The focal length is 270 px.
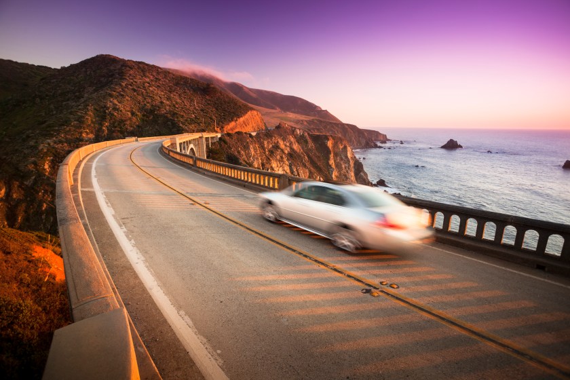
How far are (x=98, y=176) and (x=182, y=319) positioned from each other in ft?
49.5

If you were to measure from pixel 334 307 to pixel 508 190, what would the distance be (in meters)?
68.3

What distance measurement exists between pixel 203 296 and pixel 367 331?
258cm

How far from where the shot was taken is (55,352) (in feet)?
6.50

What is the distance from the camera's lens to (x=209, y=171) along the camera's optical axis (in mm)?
17344

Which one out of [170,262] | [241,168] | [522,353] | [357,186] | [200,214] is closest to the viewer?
[522,353]

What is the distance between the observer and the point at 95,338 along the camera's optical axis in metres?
2.15

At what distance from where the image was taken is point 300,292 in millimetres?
4488

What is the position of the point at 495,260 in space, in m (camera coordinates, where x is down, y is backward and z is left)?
(1.57, -5.96, -4.72)

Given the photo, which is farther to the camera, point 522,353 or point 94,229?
point 94,229

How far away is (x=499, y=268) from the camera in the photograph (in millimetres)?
5574

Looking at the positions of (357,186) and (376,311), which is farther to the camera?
(357,186)

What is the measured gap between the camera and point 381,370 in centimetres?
304

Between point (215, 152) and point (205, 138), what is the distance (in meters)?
4.90

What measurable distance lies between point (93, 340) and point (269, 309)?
7.88 ft

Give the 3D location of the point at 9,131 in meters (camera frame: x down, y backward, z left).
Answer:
(-13.23, -60.72, 62.90)

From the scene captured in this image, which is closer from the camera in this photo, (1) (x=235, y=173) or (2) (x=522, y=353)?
(2) (x=522, y=353)

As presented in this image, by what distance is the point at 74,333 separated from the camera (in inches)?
86.2

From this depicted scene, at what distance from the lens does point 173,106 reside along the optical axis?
77562mm

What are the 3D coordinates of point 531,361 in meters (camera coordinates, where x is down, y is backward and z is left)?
(2.05, -3.19, -2.96)

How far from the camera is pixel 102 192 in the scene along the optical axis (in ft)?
36.9

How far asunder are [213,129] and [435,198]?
58.1m

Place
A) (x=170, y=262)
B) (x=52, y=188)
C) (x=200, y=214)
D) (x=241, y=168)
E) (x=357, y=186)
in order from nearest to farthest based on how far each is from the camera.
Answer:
(x=170, y=262) → (x=357, y=186) → (x=200, y=214) → (x=241, y=168) → (x=52, y=188)
